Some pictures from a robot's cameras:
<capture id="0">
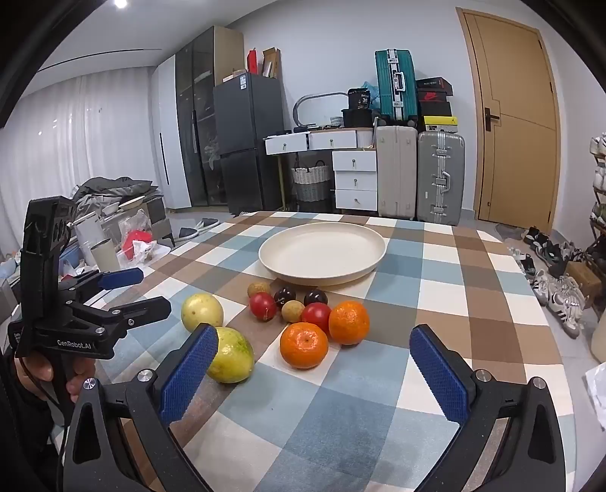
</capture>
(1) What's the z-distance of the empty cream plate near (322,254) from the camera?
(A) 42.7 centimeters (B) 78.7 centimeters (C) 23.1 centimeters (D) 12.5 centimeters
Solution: A
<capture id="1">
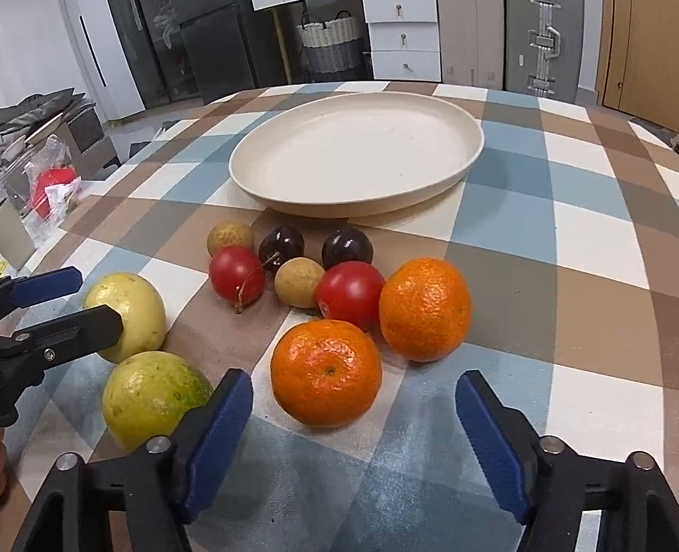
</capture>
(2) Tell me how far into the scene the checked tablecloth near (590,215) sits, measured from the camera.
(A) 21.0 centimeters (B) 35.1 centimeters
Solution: A
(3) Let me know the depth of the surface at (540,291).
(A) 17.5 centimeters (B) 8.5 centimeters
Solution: A
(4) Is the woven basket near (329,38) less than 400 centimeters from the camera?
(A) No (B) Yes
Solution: B
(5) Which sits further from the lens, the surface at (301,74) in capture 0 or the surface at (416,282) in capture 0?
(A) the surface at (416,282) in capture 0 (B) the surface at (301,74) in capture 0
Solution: B
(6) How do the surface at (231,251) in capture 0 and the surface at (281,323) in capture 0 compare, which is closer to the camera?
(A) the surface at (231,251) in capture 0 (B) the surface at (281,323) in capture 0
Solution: B
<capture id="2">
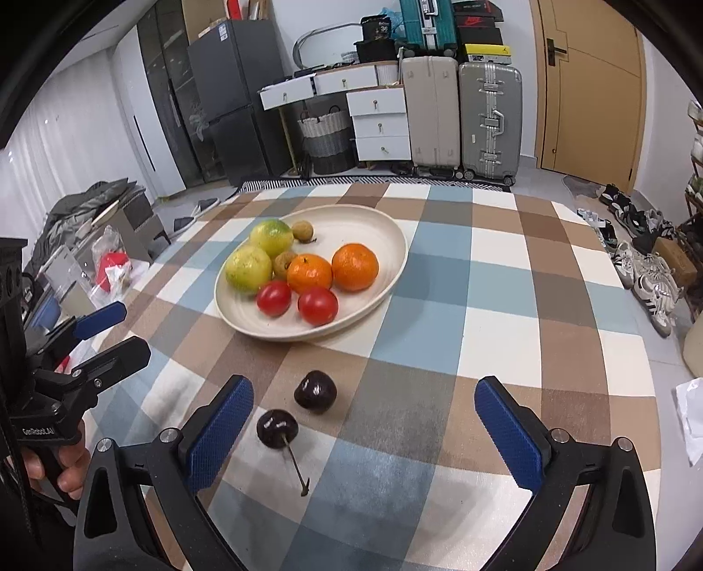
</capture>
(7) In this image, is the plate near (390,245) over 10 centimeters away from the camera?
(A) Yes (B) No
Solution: A
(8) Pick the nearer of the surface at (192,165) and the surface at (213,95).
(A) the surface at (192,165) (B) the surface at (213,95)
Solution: B
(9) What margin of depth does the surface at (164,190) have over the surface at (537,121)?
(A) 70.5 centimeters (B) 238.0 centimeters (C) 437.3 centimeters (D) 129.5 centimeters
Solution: D
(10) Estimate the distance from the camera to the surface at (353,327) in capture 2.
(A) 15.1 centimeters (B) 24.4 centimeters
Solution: B
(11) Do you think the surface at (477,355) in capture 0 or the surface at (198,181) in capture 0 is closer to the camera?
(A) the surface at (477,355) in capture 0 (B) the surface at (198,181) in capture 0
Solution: A
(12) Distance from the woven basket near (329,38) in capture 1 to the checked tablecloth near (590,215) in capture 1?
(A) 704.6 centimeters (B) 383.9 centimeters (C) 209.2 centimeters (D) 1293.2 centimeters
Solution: C
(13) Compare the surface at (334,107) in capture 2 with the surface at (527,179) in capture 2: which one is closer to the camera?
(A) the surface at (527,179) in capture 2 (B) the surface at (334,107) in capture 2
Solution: A
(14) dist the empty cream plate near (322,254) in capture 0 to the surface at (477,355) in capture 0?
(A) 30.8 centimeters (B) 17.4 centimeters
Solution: A
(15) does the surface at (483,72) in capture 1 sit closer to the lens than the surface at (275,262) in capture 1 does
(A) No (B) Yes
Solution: A
